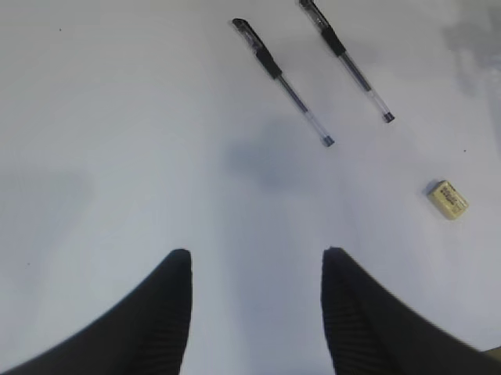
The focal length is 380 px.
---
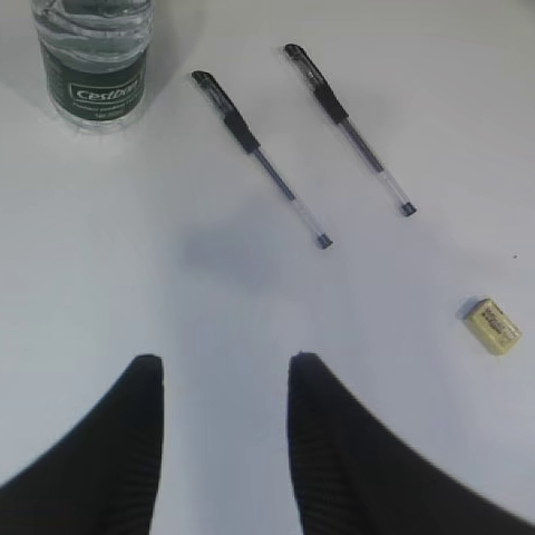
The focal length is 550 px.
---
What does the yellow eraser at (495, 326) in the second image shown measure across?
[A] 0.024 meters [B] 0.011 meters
A
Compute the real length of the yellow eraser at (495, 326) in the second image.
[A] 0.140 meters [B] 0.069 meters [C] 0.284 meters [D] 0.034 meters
D
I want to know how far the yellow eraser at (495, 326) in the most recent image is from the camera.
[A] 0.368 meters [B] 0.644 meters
A
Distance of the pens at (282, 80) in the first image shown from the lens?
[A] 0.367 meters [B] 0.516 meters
A
